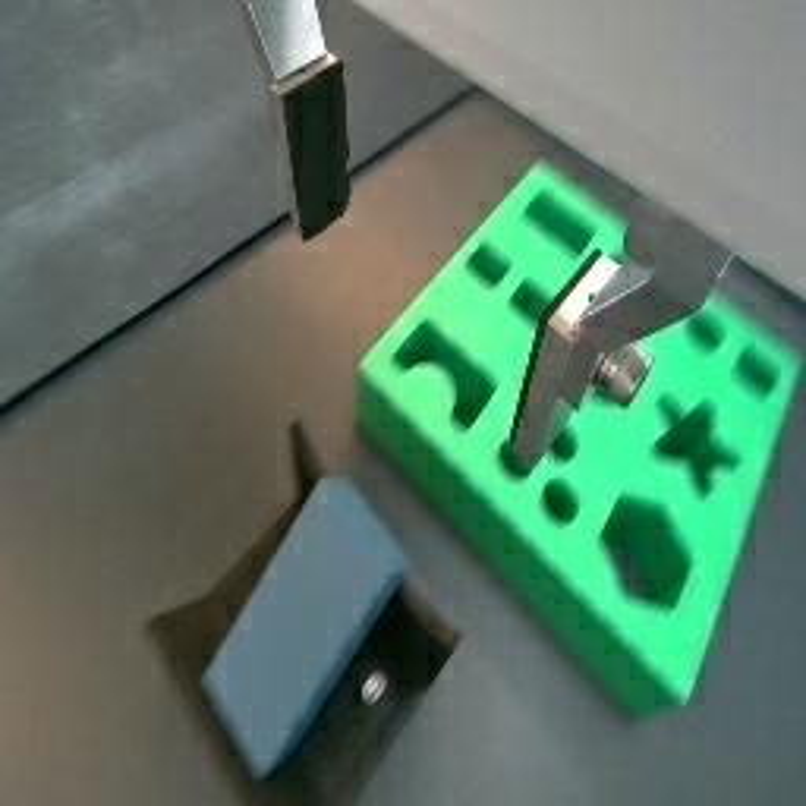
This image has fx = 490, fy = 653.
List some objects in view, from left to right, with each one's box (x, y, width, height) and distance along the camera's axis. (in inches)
- black plastic holder: [148, 425, 312, 381]; 10.6 in
- blue rectangular block: [202, 479, 204, 299]; 8.9 in
- green shape sorter block: [359, 167, 441, 548]; 12.6 in

